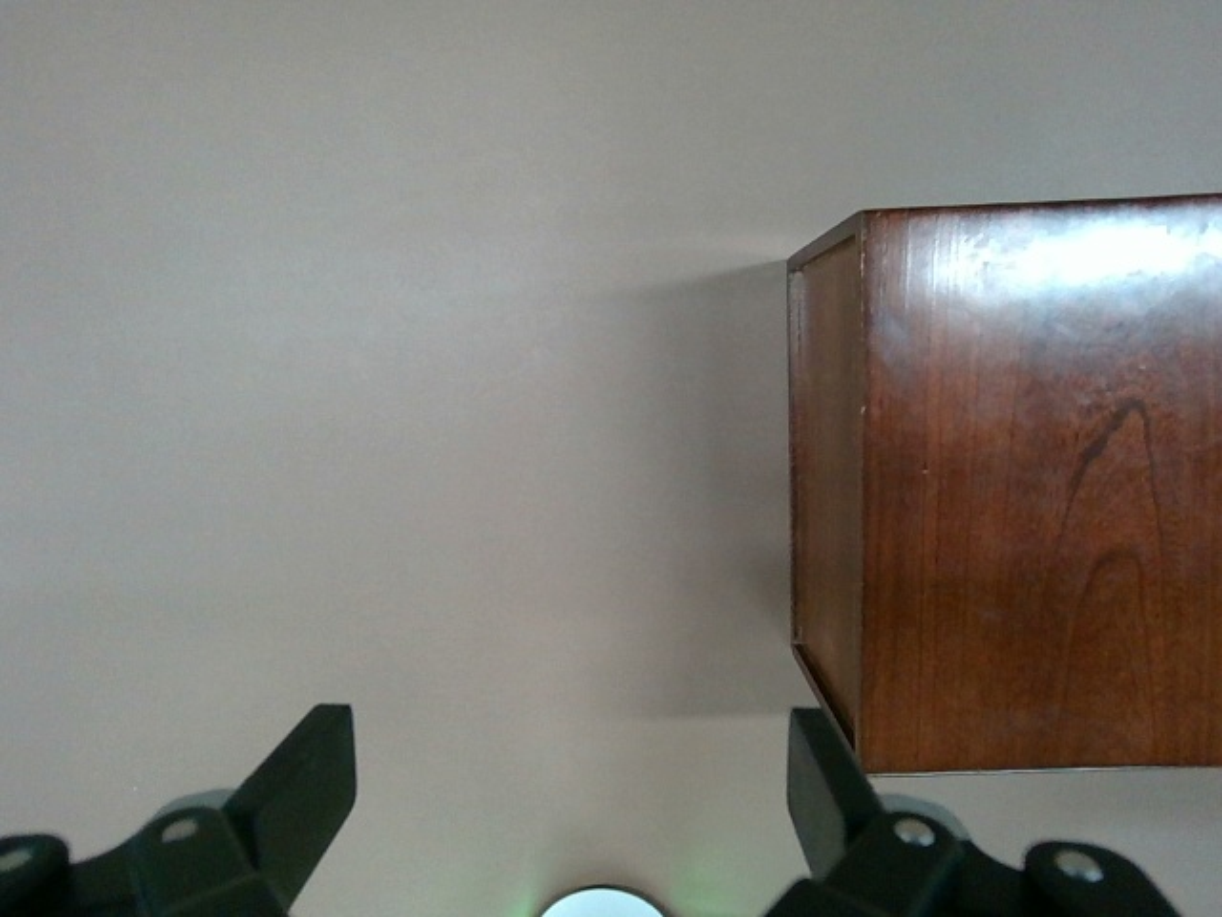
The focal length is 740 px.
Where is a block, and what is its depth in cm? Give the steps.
Position in the image: (1007, 367)
Opposite edges: (1004, 206), (1011, 767)
Size in pixels = √((1011 − 1004)² + (767 − 206)²) = 561 px
Physical size ≈ 33.7 cm
Distance from the camera = focal length × physical size / size in pixels = 740 × 33.7 / 561 = 44.5 cm
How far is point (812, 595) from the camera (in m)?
0.579
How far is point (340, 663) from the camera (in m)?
0.683
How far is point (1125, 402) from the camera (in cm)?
42.4
